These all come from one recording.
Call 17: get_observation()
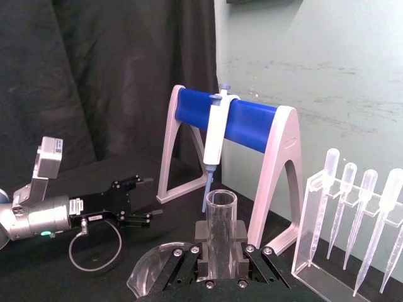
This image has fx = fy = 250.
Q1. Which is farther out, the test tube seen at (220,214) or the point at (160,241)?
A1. the point at (160,241)

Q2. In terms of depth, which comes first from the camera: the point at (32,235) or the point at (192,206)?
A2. the point at (32,235)

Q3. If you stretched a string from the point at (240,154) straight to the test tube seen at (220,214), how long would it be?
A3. 894mm

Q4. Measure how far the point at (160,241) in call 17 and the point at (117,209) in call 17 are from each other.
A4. 129mm

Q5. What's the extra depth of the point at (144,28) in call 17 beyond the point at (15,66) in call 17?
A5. 150mm

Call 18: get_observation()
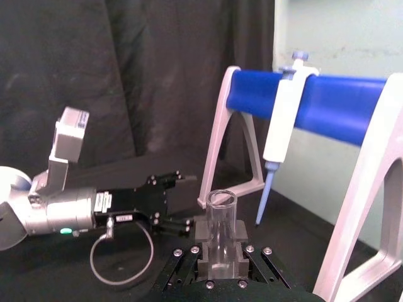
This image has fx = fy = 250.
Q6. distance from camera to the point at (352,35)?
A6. 612mm

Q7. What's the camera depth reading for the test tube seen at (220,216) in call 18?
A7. 139mm

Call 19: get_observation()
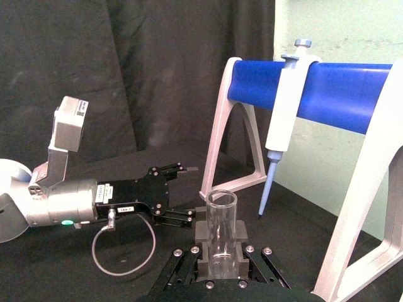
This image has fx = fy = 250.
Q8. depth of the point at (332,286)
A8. 278mm

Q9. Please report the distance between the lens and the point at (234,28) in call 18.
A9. 732mm

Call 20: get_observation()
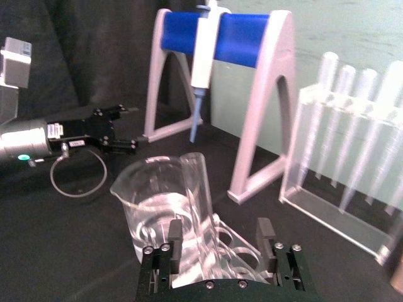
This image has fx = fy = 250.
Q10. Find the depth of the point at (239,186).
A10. 400mm

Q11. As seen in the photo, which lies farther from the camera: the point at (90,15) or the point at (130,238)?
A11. the point at (90,15)

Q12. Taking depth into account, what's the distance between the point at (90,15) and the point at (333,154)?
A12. 814mm

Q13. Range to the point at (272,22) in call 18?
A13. 749mm

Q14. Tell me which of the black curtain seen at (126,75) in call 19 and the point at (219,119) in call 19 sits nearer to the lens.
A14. the point at (219,119) in call 19

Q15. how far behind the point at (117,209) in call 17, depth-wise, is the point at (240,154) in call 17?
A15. 600mm

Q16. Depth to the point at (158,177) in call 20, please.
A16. 323mm

